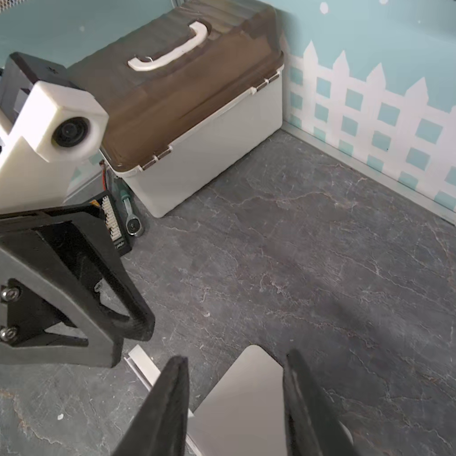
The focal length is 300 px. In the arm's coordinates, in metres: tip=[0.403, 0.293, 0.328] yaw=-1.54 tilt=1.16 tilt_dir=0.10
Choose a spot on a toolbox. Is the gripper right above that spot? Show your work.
Toolbox: at (183, 81)
Where the gripper would land: (279, 446)
Offset right in the image ≈ -0.089 m
Offset up in the image ≈ 0.379 m
Image right, in the arm's axes = (cos(yaw), sin(yaw)) = (cos(-1.54), sin(-1.54)) = (0.031, -1.000)
Image up, in the arm's axes = (-sin(yaw), cos(yaw)) = (1.000, 0.031)
Move = offset right × image right + offset up × image up = -0.089 × (0.031, -1.000) + 0.379 × (1.000, 0.031) = (0.376, 0.101) m
Goal = tip + move = (0.403, 0.293) + (0.376, 0.101) = (0.779, 0.394) m
Distance to move = √(0.376² + 0.101²) = 0.389 m
Lined up (within 0.02 m)? 0.389 ≥ 0.02, so no
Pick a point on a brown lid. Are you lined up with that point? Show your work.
Brown lid: at (159, 101)
Where the gripper would land: (279, 446)
Offset right in the image ≈ -0.122 m
Offset up in the image ≈ 0.349 m
Image right, in the arm's axes = (cos(yaw), sin(yaw)) = (cos(-1.54), sin(-1.54)) = (0.031, -1.000)
Image up, in the arm's axes = (-sin(yaw), cos(yaw)) = (1.000, 0.031)
Move = offset right × image right + offset up × image up = -0.122 × (0.031, -1.000) + 0.349 × (1.000, 0.031) = (0.345, 0.133) m
Goal = tip + move = (0.403, 0.293) + (0.345, 0.133) = (0.748, 0.426) m
Distance to move = √(0.345² + 0.133²) = 0.370 m
Lined up (within 0.02 m)? 0.370 ≥ 0.02, so no
